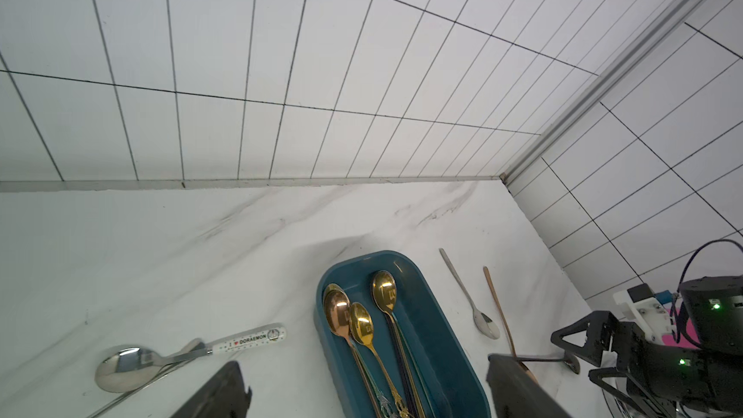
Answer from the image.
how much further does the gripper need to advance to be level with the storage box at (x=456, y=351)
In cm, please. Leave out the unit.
19

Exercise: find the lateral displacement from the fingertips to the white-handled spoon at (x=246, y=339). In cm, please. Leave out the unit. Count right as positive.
-14

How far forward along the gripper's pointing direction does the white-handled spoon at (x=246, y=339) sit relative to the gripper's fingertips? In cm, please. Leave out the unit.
18

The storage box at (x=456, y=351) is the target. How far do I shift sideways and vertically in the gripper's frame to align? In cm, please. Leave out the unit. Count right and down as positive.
12, 24

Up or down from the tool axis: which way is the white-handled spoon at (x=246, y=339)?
down

